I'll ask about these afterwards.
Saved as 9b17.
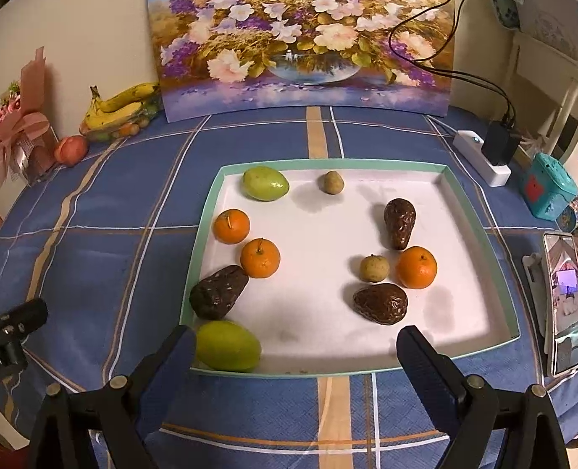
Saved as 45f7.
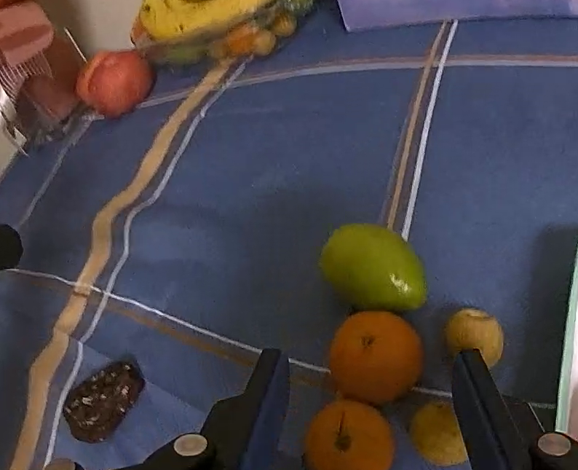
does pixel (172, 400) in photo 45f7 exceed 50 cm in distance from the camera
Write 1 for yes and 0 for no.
0
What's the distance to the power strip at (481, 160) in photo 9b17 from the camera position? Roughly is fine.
It's 31 cm away.
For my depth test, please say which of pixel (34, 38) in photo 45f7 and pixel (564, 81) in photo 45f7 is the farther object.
Farther: pixel (34, 38) in photo 45f7
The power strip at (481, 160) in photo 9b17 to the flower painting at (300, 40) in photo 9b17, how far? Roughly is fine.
My estimate is 37 cm.
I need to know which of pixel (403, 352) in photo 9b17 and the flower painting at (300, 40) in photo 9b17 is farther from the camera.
The flower painting at (300, 40) in photo 9b17, by depth.
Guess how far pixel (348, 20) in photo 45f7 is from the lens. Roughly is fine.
36 cm.
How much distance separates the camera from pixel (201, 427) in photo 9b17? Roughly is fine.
Somewhere near 15 cm.
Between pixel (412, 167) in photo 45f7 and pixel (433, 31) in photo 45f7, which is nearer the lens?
That would be pixel (412, 167) in photo 45f7.
